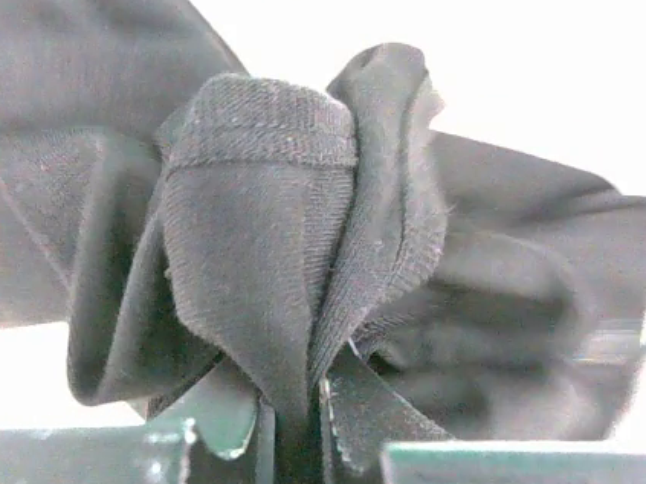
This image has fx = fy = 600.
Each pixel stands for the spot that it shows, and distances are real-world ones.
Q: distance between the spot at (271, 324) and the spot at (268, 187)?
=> 2.3 centimeters
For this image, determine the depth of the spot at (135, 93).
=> 17.1 centimeters
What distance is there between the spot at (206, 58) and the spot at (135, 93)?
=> 2.4 centimeters
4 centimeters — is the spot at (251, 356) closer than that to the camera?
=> nope
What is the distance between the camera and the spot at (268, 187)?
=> 9.8 centimeters
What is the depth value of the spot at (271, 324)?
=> 9.6 centimeters
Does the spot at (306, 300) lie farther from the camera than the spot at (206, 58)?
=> nope
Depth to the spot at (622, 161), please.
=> 24.4 centimeters
